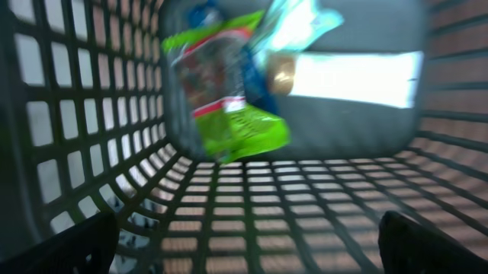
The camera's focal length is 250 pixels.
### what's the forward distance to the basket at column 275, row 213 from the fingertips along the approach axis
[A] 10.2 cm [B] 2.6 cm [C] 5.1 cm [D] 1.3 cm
[A]

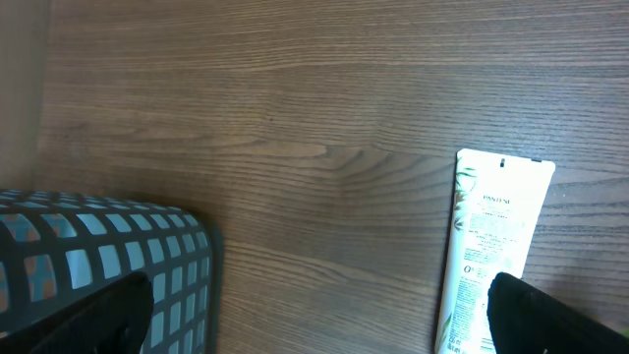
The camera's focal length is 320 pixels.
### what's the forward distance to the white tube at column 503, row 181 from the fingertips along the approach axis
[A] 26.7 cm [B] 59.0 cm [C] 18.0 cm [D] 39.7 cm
[C]

